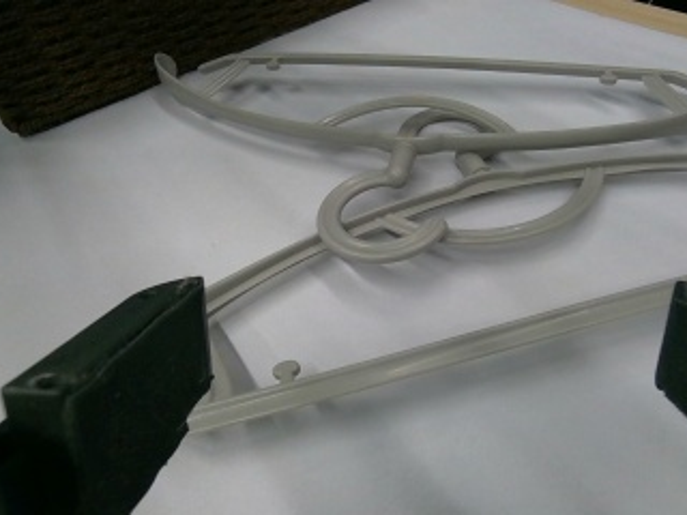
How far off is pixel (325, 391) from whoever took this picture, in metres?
0.177 m
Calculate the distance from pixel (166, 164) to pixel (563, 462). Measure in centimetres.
28.2 cm
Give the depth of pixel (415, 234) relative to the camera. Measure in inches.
8.5 in
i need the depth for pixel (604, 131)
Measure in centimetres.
24.7 cm
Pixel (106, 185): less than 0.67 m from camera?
yes
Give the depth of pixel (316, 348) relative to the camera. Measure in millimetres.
203 mm
